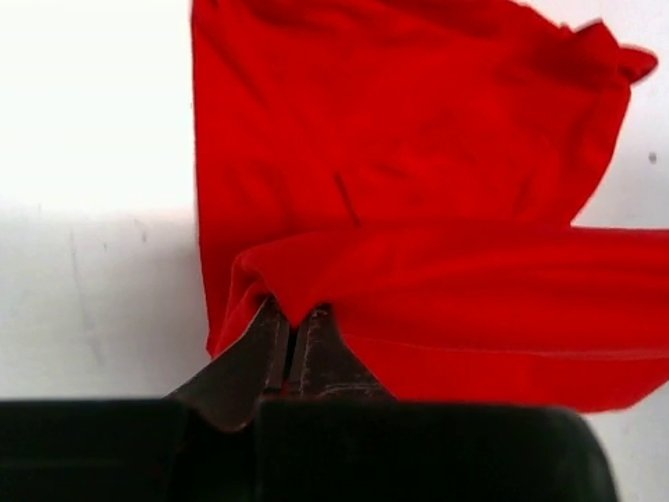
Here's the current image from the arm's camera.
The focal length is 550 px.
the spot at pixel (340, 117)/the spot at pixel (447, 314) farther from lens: the spot at pixel (340, 117)
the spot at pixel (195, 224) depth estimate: 27 centimetres
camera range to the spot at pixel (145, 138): 25 centimetres
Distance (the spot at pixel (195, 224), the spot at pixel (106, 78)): 8 centimetres
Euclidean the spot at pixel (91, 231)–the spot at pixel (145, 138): 5 centimetres
